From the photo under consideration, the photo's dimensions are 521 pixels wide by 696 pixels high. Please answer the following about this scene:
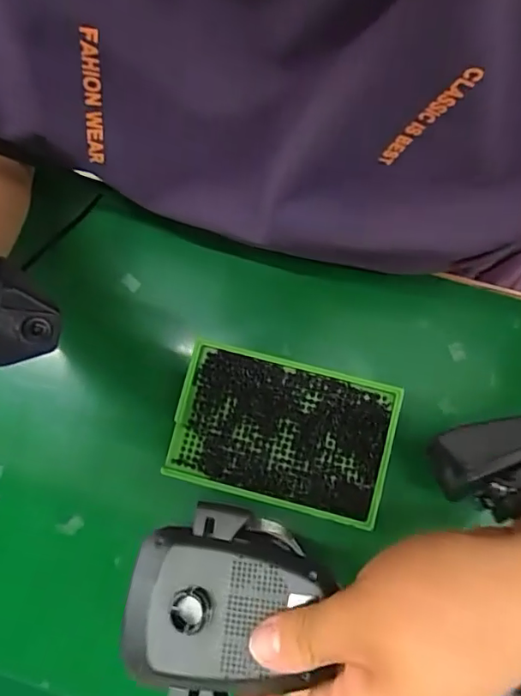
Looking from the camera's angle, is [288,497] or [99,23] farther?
[288,497]

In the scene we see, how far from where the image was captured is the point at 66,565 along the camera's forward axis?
409 millimetres

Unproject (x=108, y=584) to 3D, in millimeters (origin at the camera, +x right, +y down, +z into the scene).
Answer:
(-124, 192, 425)

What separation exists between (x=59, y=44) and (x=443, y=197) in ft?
0.62

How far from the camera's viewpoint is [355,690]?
0.666 ft

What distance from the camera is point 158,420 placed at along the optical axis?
495 millimetres

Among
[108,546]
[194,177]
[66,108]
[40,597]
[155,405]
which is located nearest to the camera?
[66,108]

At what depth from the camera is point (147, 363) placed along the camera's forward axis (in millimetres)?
496

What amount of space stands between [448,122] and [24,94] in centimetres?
19.2

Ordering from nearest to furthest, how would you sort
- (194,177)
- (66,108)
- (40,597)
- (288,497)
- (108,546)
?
(66,108), (194,177), (288,497), (40,597), (108,546)

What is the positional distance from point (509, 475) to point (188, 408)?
19.7 centimetres

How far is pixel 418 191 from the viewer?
0.858 ft

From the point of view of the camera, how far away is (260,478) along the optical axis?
337 mm

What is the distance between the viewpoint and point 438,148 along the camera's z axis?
0.24 metres

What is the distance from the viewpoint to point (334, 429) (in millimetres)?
340

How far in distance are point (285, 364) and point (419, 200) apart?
0.13m

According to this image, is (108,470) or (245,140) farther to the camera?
(108,470)

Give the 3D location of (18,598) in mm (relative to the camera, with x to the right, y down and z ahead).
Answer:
(-176, 182, 379)

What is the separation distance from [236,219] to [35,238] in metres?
0.11

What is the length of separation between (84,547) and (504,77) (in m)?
0.42

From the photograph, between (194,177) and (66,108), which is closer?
(66,108)

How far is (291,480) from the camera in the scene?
1.107ft

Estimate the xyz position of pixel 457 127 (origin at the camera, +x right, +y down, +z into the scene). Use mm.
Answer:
(83, -93, 222)
